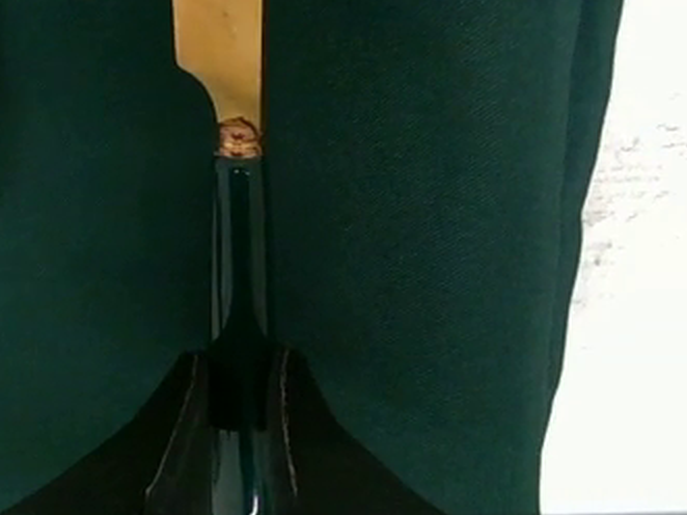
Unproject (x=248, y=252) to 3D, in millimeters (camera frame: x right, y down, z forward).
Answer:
(-16, -1, 134)

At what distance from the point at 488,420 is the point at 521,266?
0.108 feet

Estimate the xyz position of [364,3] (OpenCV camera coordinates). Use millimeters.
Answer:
(3, -41, 133)

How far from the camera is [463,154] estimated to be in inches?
5.55

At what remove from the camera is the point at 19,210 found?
15.8 centimetres

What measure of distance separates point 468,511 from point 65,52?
0.393 feet

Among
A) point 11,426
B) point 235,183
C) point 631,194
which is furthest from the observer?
point 11,426

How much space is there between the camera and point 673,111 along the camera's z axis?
146mm

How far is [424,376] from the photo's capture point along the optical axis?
160 mm

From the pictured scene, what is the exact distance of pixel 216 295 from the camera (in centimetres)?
13.7

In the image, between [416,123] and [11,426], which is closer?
[416,123]

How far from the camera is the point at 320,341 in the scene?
0.159 meters

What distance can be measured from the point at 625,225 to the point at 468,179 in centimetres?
3.3

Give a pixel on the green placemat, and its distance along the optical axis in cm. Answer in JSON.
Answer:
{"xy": [436, 69], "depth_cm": 13.6}

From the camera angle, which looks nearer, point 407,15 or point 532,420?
point 407,15

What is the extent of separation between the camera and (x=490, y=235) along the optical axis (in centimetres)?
14.7

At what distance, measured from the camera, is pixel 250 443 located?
0.140m

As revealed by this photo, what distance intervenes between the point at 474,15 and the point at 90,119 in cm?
7.0
